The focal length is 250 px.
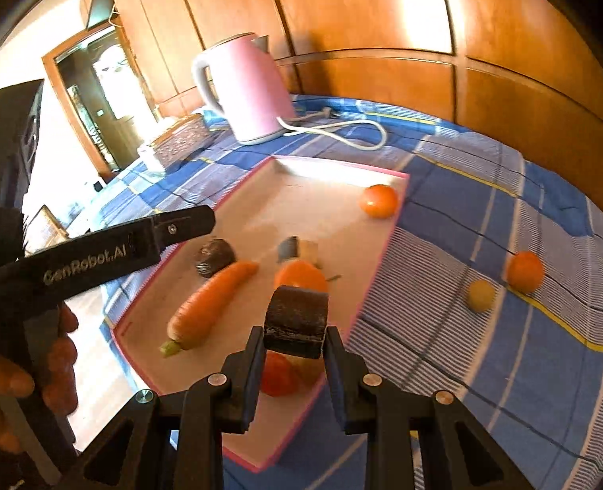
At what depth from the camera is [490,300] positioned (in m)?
0.15

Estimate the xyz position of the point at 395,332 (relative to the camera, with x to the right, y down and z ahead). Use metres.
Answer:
(0.071, 0.064, 0.165)

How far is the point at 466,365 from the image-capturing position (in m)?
0.13

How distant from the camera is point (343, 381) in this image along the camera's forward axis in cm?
7.5

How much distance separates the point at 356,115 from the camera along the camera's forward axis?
1.597 feet

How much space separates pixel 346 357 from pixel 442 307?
125 millimetres

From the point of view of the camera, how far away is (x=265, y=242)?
0.25 meters

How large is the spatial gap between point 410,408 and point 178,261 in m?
0.24

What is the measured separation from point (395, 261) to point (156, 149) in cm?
54.9

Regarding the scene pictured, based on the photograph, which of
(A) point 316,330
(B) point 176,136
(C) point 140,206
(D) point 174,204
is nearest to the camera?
(A) point 316,330

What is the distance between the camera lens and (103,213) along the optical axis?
507mm

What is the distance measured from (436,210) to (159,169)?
0.58m

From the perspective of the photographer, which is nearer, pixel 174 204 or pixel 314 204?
pixel 314 204

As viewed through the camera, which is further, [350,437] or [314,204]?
[314,204]

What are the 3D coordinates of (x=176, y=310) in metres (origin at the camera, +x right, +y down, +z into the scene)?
(-0.124, 0.063, 0.212)

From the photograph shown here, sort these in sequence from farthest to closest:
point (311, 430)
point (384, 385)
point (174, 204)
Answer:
point (174, 204) > point (311, 430) > point (384, 385)

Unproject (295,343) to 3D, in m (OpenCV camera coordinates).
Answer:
(-0.002, 0.045, 0.106)

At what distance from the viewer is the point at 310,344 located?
0.10m

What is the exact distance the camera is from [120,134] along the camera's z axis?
277.6 cm

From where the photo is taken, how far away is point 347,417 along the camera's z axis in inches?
2.37

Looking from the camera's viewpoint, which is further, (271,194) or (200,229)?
(271,194)

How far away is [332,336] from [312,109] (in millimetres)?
580

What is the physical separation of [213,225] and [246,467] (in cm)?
14.7
